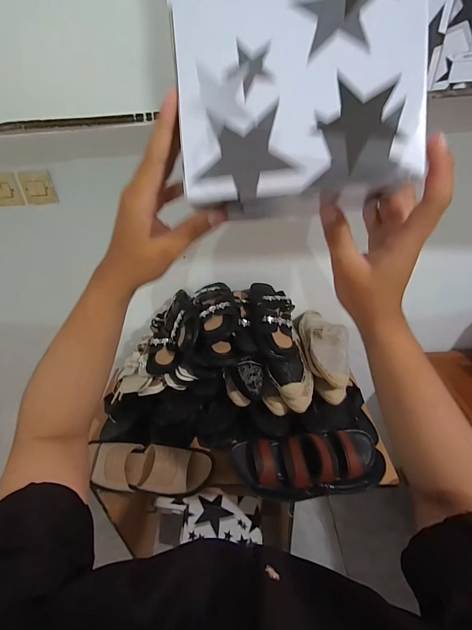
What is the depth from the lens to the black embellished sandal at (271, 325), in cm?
80.5
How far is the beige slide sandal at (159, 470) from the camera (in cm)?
73.2
